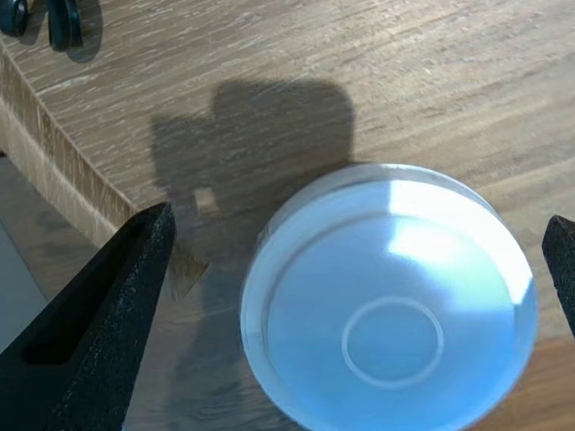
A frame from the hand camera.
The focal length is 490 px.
The distance of the surface at (407, 1) from the surface at (423, 232) is about 3 inches.
The distance from the camera to the surface at (173, 419) is 38 inches.
Relative to the camera, the surface at (518, 20) sits at a depth of 6 inches.
For the surface at (423, 232) versus the surface at (118, 197), the deeper object is the surface at (118, 197).
For the surface at (376, 359) versus the surface at (546, 21), closer to the camera is the surface at (376, 359).
